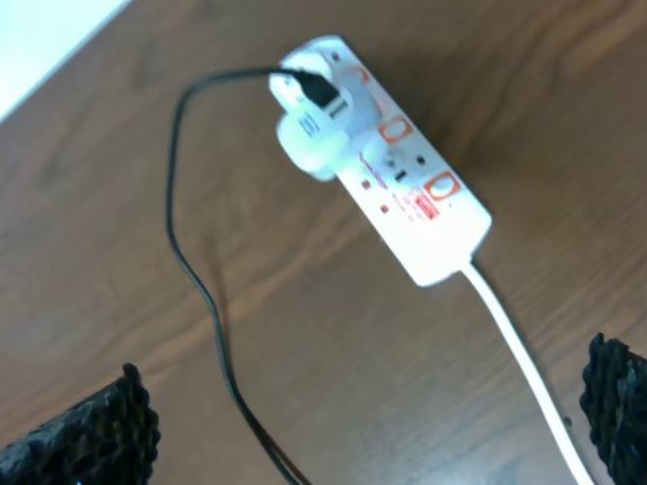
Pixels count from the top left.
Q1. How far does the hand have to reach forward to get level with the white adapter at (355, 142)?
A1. 0.222 m

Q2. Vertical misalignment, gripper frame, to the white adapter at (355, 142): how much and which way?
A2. up 0.009 m

